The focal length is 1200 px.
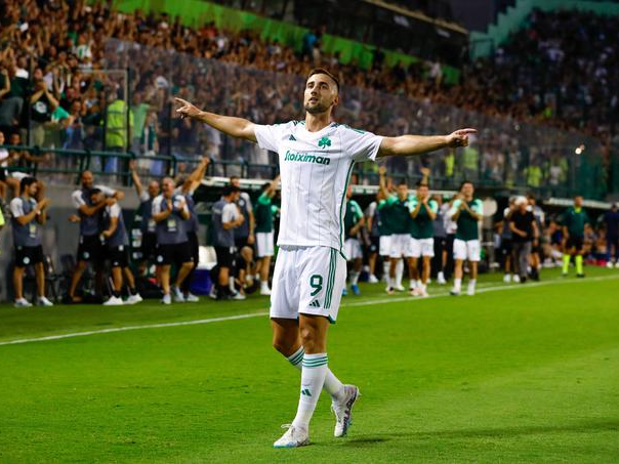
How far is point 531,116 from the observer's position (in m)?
50.1

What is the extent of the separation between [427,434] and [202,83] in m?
17.9

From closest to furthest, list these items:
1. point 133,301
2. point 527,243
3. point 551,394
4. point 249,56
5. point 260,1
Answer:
point 551,394 < point 133,301 < point 527,243 < point 249,56 < point 260,1

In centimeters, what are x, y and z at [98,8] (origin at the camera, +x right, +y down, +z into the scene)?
(-482, -511, 2756)

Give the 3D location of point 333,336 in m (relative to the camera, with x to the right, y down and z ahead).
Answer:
(0.31, 1.33, 15.38)

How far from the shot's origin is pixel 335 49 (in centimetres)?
4347

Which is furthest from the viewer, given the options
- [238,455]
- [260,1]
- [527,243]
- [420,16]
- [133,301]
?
[420,16]

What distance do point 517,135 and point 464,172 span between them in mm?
4397

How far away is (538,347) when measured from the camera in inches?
557

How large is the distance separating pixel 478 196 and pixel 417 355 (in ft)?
73.3

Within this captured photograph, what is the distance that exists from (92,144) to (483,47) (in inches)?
1419

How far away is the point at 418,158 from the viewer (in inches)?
1332

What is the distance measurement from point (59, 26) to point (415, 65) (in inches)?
954

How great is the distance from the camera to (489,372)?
462 inches

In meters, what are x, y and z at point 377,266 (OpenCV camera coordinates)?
(1.72, 0.88, 30.36)

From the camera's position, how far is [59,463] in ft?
23.0

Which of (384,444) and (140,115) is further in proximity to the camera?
(140,115)

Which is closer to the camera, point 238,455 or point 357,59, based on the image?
point 238,455

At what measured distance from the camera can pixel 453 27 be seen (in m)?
53.3

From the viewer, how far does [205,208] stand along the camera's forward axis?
25.2 m

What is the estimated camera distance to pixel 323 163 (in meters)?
7.68

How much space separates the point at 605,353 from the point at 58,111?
12516mm

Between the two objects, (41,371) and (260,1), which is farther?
(260,1)
